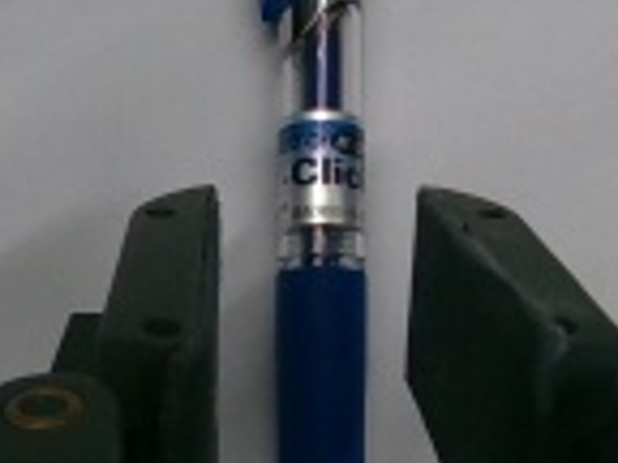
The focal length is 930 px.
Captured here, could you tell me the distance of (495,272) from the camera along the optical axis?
8.5 cm

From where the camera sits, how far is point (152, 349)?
0.075 m

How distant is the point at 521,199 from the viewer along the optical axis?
13.7 cm

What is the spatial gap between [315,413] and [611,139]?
0.065 m

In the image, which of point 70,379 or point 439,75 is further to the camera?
point 439,75

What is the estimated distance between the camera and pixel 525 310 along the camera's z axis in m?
0.080

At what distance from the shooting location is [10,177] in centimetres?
12.6

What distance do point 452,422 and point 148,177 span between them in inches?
2.29

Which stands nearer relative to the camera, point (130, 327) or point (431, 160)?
point (130, 327)

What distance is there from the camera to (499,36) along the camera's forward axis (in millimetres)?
143

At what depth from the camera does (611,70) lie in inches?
5.69

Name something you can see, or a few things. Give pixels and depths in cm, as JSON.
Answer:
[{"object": "blue click pen", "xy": [319, 173], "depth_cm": 12.4}]

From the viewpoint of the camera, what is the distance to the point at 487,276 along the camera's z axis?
8.6 centimetres

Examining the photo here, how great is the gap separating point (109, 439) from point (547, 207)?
3.47 inches

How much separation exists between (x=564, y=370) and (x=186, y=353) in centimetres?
3.1

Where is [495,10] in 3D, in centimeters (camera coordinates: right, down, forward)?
(2.8, -3.3, 14.4)

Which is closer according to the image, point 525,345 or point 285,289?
point 525,345

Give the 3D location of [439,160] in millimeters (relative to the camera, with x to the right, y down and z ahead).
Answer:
(19, -10, 137)
